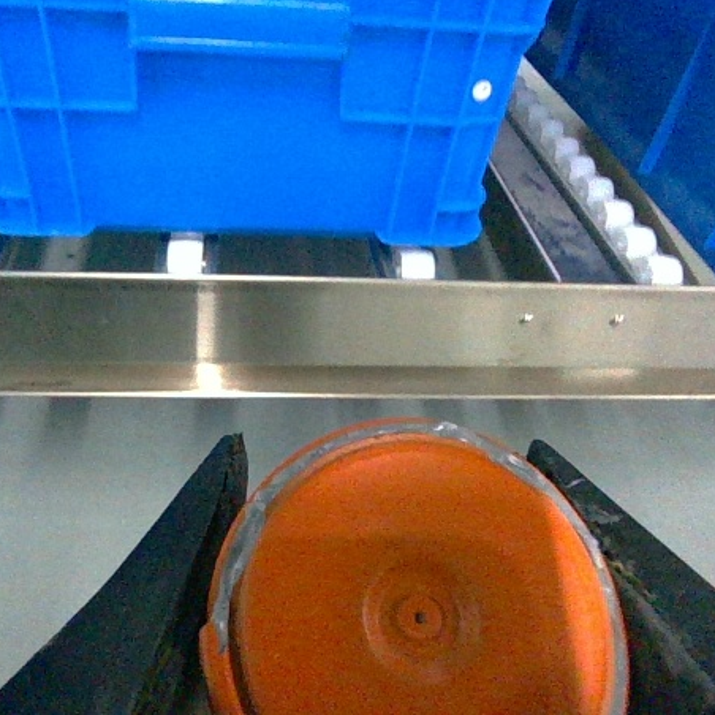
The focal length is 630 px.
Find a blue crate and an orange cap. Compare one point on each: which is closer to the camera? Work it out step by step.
Blue crate: pixel (204, 94), depth ≈ 32.0 cm
Orange cap: pixel (405, 571), depth ≈ 6.6 cm
Comparison: 6.6 < 32.0
Closer to the camera: orange cap
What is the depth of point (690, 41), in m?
0.430
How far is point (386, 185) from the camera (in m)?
0.368
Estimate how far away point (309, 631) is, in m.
0.064
